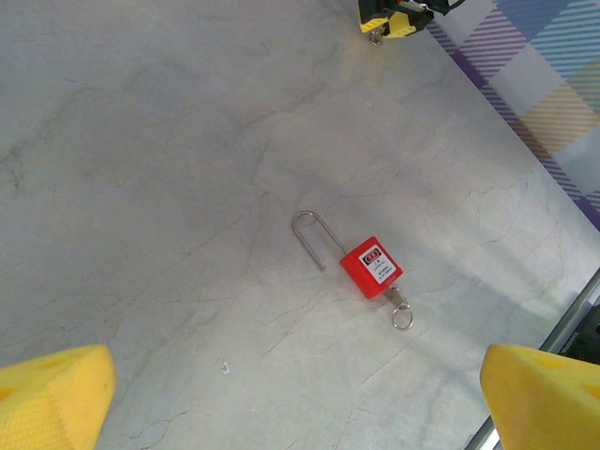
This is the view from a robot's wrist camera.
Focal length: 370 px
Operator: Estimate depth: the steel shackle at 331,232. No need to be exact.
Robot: 35 centimeters.
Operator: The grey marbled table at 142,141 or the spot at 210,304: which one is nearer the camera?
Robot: The spot at 210,304.
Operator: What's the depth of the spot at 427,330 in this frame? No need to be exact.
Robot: 35 centimeters.
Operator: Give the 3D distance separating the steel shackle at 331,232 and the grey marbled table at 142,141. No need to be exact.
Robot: 19 centimeters.
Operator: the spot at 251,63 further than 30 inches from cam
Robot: No.
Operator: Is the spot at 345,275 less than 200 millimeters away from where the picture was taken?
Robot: No.
